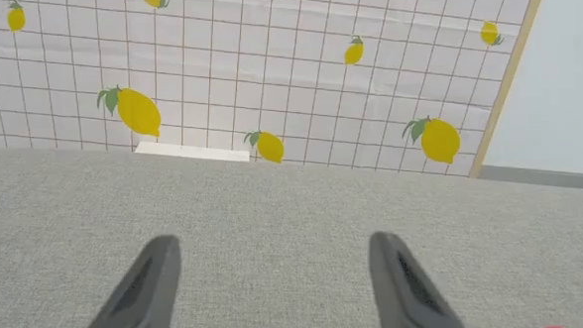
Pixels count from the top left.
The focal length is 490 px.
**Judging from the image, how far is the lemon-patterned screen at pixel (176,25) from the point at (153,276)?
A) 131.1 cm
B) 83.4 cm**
B

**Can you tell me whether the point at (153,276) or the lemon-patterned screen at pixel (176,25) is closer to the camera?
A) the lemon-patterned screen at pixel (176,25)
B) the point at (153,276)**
B

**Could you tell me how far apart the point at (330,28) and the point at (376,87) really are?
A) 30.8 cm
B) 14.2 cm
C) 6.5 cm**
B

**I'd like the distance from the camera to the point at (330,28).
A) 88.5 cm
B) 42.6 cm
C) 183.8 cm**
A

